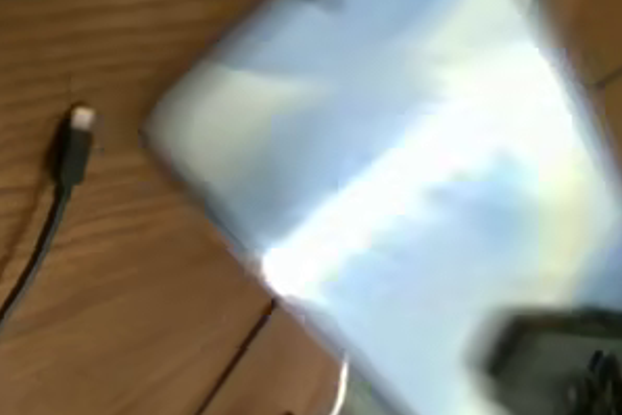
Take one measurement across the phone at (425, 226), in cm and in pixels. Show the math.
Actual size ≈ 7.3 cm
Endpoints: (315, 326), (579, 88)
Apparent size = √((579 − 315)² + (326 − 88)²) = 355 px
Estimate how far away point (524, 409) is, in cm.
15.5
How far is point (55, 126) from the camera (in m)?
0.239
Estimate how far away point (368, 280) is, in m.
0.127
